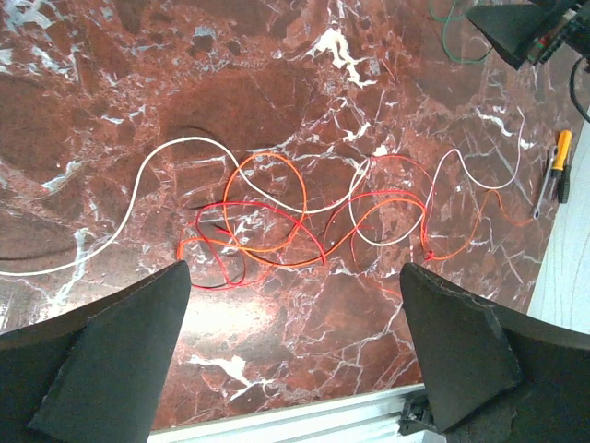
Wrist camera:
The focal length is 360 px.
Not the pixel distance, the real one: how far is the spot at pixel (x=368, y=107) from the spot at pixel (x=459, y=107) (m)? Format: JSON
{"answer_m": 0.169}

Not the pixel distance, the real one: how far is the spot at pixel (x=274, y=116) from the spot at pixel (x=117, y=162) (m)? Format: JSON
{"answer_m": 0.146}

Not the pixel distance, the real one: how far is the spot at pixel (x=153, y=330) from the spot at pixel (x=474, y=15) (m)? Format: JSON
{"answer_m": 0.458}

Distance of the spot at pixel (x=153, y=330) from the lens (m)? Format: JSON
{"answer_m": 0.110}

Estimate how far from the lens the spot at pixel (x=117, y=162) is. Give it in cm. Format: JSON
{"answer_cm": 28.1}

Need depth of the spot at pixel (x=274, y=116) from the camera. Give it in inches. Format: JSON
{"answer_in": 13.6}

